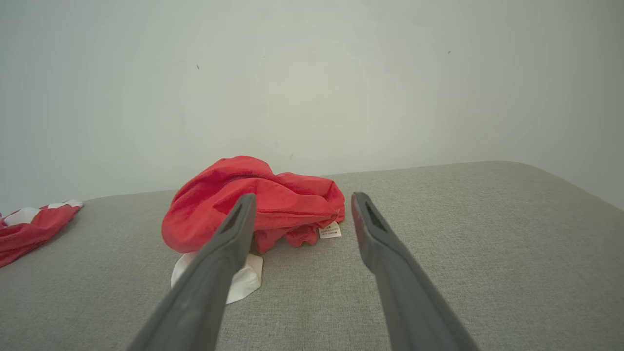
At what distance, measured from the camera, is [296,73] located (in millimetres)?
554

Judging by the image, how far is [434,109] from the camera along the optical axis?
1.846ft

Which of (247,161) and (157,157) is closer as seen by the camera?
(247,161)

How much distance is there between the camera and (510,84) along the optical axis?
1.715 ft

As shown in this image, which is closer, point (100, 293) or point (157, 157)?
point (100, 293)

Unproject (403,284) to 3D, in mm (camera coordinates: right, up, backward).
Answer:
(26, -26, -67)

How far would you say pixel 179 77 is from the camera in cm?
57.7

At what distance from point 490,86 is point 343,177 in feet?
1.351

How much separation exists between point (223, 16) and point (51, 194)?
2.743 ft

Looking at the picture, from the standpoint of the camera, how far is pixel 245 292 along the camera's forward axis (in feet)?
0.757

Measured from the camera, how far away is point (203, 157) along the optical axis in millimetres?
662

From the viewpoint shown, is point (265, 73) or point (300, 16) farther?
point (265, 73)

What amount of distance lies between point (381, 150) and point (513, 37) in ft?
1.172

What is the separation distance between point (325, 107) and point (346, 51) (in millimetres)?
127

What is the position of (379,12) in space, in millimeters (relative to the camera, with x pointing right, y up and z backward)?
(137, 383, -491)

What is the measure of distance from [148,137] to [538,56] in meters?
0.969

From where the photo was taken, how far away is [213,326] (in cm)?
6.5

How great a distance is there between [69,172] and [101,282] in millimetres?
710

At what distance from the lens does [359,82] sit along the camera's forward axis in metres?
0.551

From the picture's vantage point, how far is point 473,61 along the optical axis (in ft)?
1.678

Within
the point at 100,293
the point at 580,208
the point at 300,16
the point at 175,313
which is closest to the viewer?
the point at 175,313

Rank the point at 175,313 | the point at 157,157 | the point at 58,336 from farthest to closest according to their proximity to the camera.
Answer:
the point at 157,157, the point at 58,336, the point at 175,313

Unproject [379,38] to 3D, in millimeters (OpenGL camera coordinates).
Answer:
(141, 340, -511)
